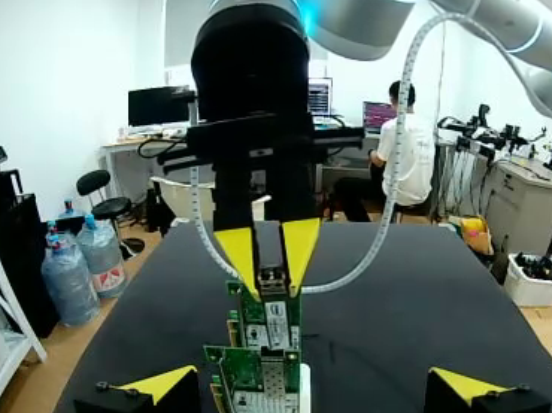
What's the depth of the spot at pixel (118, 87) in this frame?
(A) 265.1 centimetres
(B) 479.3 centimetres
A
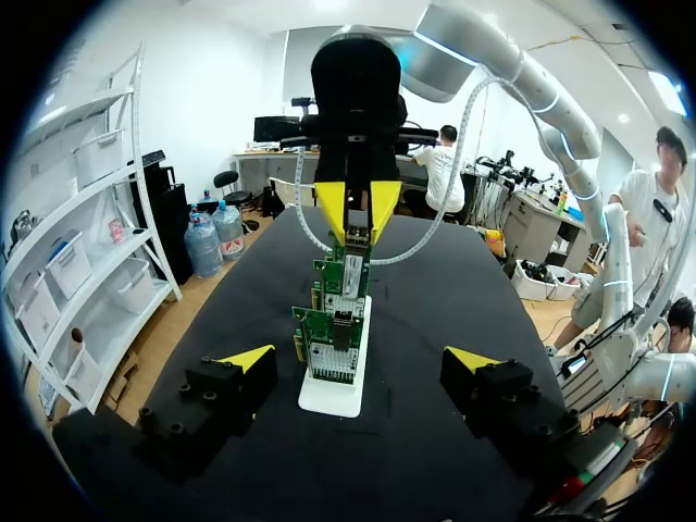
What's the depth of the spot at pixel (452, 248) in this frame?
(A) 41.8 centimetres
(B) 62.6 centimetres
B
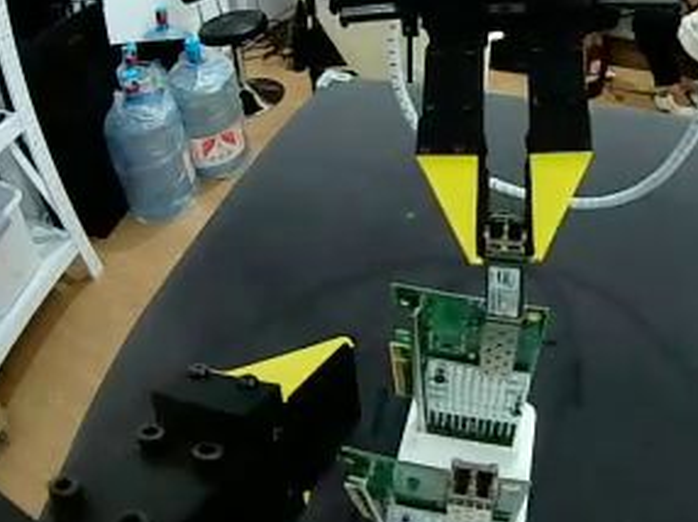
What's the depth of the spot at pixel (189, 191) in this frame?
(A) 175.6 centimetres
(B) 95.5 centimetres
A
